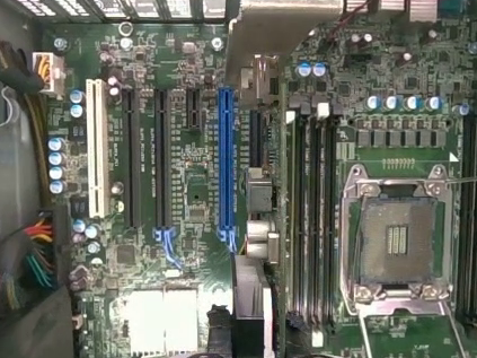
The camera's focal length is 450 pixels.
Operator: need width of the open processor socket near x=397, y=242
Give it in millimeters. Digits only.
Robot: 75
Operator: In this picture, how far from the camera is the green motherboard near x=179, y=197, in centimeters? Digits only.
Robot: 29.1
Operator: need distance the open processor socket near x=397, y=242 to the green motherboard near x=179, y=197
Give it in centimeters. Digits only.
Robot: 14.8
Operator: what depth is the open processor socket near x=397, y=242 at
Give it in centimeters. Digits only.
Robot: 29.8
